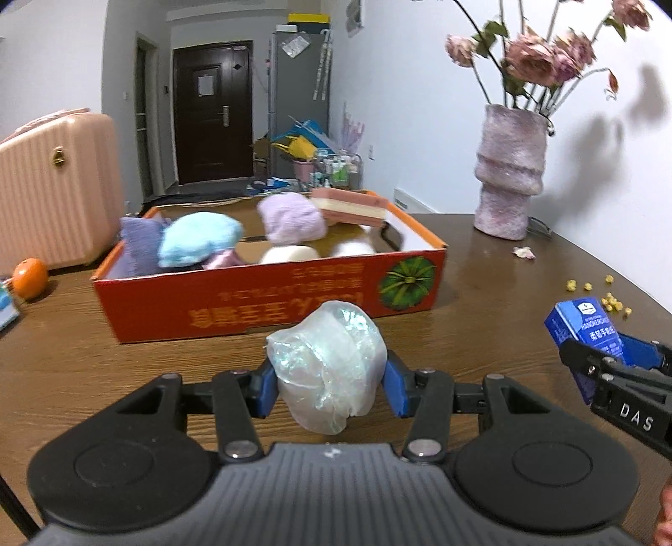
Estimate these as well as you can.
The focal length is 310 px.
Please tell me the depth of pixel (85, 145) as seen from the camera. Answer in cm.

29.9 centimeters

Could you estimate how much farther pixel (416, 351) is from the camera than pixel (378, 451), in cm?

20.2 centimeters

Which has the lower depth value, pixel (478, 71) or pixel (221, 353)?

pixel (221, 353)

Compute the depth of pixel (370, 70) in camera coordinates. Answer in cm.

155.7 centimeters

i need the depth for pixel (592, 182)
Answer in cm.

46.0 centimeters

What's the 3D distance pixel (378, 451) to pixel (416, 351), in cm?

21.2 centimeters

